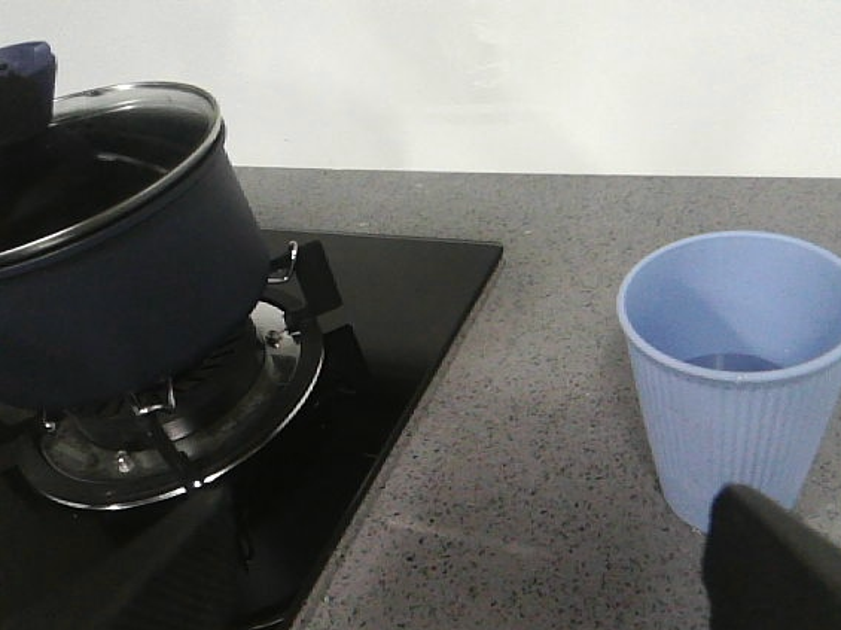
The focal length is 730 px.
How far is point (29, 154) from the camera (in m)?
0.332
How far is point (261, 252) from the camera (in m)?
0.388
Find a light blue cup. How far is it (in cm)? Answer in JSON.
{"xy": [744, 323], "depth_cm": 30.1}
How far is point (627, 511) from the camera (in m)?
0.323
